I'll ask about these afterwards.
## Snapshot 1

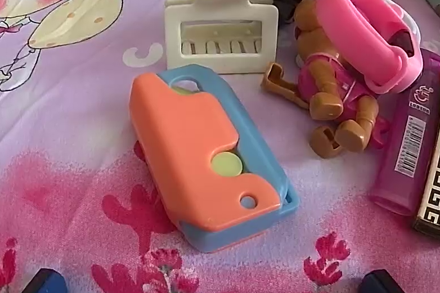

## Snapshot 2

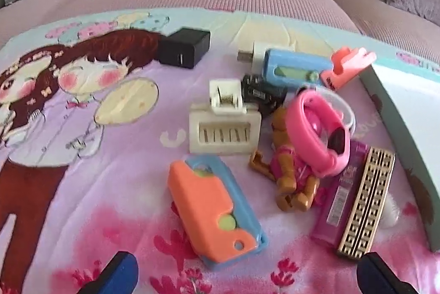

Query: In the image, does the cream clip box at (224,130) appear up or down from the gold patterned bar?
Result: up
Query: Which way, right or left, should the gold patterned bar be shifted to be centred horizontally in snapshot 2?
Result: left
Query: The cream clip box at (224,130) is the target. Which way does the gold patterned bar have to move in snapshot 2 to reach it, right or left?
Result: left
